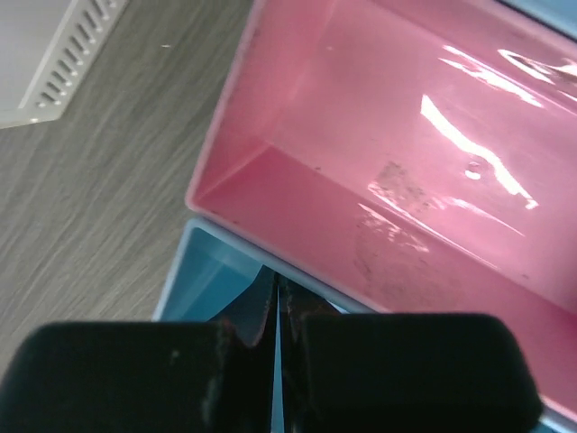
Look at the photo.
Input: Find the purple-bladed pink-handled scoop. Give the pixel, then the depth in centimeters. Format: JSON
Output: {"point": null, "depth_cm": null}
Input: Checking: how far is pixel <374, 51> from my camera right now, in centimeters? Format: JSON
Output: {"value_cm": 13.5}
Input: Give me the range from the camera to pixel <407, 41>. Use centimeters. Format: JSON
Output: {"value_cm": 13.0}
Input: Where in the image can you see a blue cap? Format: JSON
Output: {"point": null}
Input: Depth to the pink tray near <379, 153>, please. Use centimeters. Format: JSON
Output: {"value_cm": 15.0}
